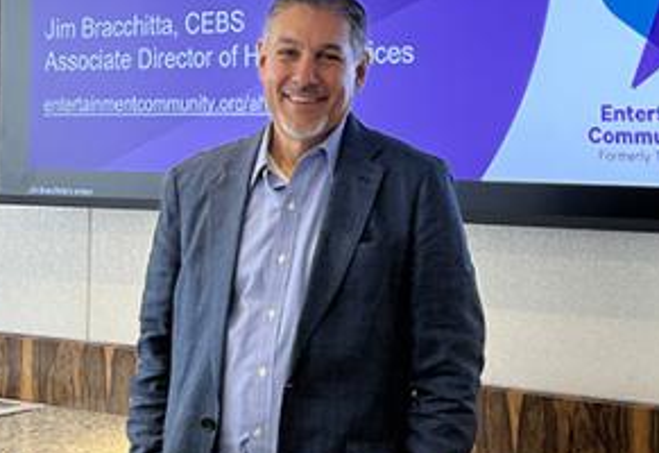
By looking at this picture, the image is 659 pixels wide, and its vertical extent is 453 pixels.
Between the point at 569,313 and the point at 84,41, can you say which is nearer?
the point at 569,313

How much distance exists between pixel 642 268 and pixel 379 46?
72cm

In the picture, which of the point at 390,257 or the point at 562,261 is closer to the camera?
the point at 390,257

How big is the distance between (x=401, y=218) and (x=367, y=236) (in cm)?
6

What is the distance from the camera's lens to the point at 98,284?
3531 mm

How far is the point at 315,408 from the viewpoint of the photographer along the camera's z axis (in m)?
2.20

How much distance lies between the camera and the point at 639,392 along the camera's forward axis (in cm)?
273

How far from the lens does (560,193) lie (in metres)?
2.71

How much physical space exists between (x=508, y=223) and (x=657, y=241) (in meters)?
0.30

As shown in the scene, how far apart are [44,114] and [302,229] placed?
1.36 meters

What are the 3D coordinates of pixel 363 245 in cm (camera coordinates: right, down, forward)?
(5, 3, 222)

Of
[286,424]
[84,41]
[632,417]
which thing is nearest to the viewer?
[286,424]

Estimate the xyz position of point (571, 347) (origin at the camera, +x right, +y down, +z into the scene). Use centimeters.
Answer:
(49, 24, 281)

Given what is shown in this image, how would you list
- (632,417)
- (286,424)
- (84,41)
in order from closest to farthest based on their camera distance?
(286,424)
(632,417)
(84,41)

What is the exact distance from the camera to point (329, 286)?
7.26 feet

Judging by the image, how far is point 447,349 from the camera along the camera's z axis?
7.20 feet

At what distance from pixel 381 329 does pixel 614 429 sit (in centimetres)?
74

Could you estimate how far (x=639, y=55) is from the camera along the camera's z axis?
8.53ft

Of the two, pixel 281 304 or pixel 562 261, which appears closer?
pixel 281 304

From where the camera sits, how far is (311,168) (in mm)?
2316

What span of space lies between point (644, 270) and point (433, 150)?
0.49 m

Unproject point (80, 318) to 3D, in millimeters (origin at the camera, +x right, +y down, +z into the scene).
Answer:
(-618, 225, 3573)

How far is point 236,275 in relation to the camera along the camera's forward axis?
2320mm
